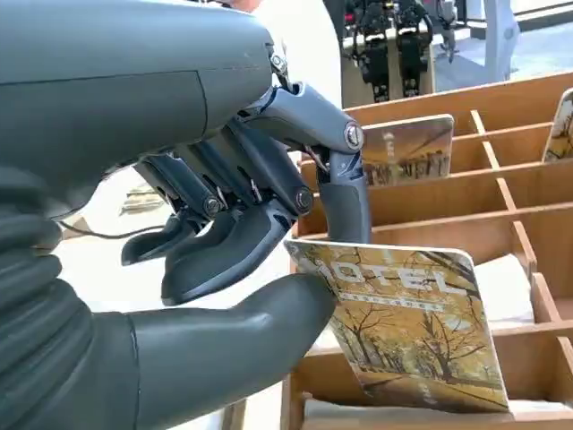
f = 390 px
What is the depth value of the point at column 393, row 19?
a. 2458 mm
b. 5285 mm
a. 2458 mm

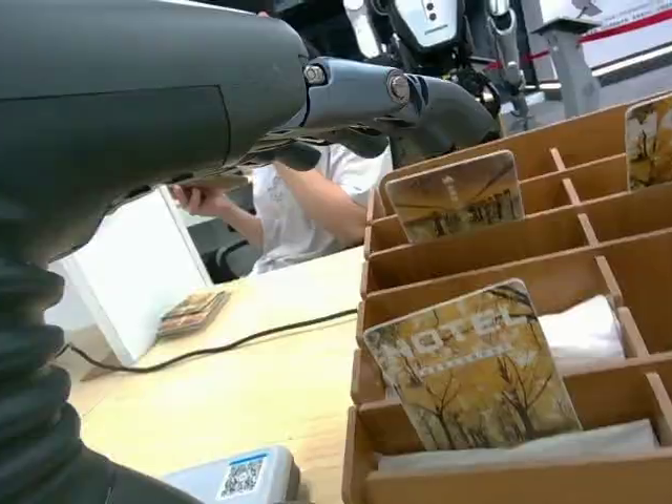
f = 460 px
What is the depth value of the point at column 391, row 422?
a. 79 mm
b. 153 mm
b. 153 mm

